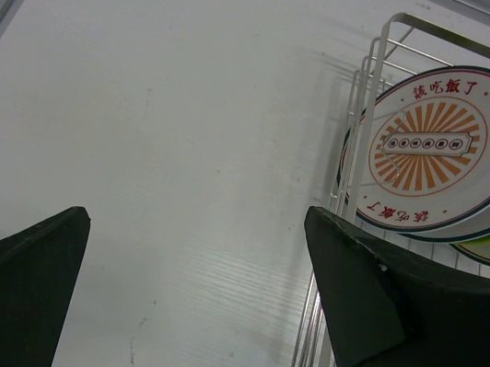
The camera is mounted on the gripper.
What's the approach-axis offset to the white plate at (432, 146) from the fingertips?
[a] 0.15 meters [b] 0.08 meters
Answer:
[a] 0.15 meters
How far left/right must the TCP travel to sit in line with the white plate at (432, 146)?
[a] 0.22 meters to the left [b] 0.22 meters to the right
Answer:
[b] 0.22 meters to the right
